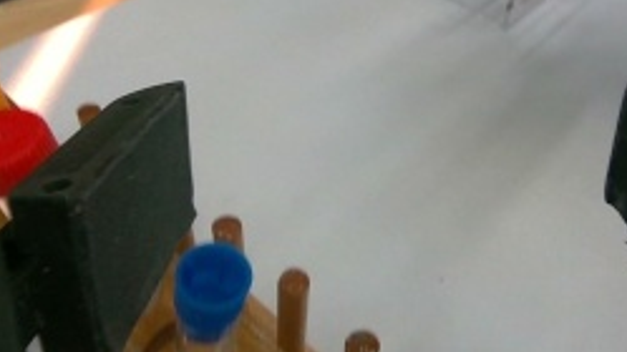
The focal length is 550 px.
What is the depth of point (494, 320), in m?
0.243
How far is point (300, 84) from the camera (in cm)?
36.5
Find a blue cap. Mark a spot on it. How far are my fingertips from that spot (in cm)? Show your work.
Where the fingertips would meet: at (396, 132), depth ≈ 11.4 cm
Blue cap: at (215, 275), depth ≈ 11.8 cm
Ahead = object depth − fingertip depth = 11.8 − 11.4 = 0.4 cm
Right of the fingertips ≈ -3.9 cm
Down from the fingertips ≈ 3.1 cm
Distance = √(ahead² + right² + down²) = √(0.4² + (-3.9)² + 3.1²) = 5.0 cm
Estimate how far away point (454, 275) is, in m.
0.260
